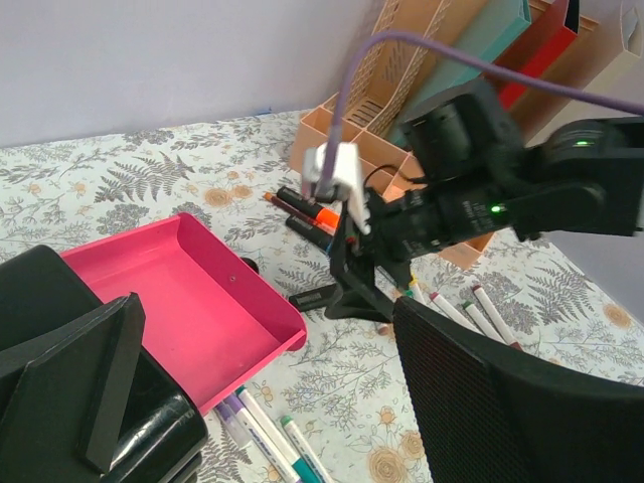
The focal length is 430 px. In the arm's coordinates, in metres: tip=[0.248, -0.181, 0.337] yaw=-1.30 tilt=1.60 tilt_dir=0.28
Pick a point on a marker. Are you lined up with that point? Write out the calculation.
Marker: pixel (297, 438)
Where the gripper would land if it went straight down: below the picture
Offset right in the picture ≈ 0.091 m
Offset up in the picture ≈ 0.058 m
Picture right, in the arm's axes = (cos(yaw), sin(yaw)) = (cos(-1.30), sin(-1.30)) = (0.267, -0.964)
Picture up, in the arm's axes = (-sin(yaw), cos(yaw)) = (0.964, 0.267)
Move = offset right × picture right + offset up × picture up = 0.091 × (0.267, -0.964) + 0.058 × (0.964, 0.267) = (0.080, -0.072) m
Target = tip + move = (0.248, -0.181) + (0.080, -0.072) = (0.328, -0.253) m
Length of the move = √(0.080² + (-0.072)²) = 0.108 m
Lined up (within 0.02 m)? 0.108 ≥ 0.02, so no
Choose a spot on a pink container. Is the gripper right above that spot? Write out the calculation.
Pink container: pixel (223, 324)
Where the gripper would land if it went straight down: below the picture
Offset right in the picture ≈ 0.001 m
Offset up in the picture ≈ 0.119 m
Picture right, in the arm's axes = (cos(yaw), sin(yaw)) = (cos(-1.30), sin(-1.30)) = (0.267, -0.964)
Picture up, in the arm's axes = (-sin(yaw), cos(yaw)) = (0.964, 0.267)
Move = offset right × picture right + offset up × picture up = 0.001 × (0.267, -0.964) + 0.119 × (0.964, 0.267) = (0.115, 0.031) m
Target = tip + move = (0.248, -0.181) + (0.115, 0.031) = (0.363, -0.150) m
Length of the move = √(0.115² + 0.031²) = 0.119 m
Lined up (within 0.02 m)? 0.119 ≥ 0.02, so no
